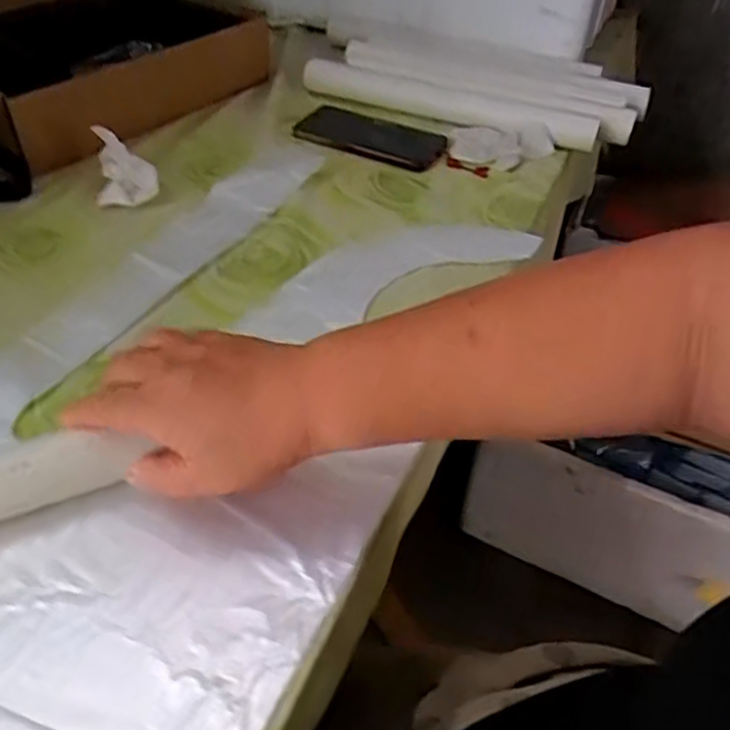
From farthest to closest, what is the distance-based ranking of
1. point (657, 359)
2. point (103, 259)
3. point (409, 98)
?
point (409, 98) > point (103, 259) > point (657, 359)

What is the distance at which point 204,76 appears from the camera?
0.719 meters

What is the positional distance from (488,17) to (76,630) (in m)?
0.770

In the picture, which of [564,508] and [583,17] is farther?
[564,508]

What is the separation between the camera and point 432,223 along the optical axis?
2.119 ft

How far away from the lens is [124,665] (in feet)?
1.119

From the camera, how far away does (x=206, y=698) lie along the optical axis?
332mm

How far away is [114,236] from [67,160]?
0.138 m

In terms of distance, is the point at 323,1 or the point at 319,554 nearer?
the point at 319,554

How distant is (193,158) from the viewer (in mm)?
679

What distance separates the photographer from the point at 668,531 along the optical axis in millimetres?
966

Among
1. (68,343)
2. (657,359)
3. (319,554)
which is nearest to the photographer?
(657,359)

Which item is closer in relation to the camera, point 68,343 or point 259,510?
point 259,510

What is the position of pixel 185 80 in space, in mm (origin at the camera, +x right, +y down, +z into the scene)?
(-186, -295, 709)

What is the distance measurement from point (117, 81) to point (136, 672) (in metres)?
0.547

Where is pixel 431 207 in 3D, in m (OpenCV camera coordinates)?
(0.064, -0.151, 0.657)

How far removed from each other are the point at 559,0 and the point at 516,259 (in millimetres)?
459

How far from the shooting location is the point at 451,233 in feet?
2.024

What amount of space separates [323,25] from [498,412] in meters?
0.736

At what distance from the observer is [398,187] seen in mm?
685

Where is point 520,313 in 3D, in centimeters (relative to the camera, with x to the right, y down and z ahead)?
(7.5, -2.5, 33.1)

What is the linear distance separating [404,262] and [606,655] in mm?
342

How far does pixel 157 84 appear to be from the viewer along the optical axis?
69.0 centimetres
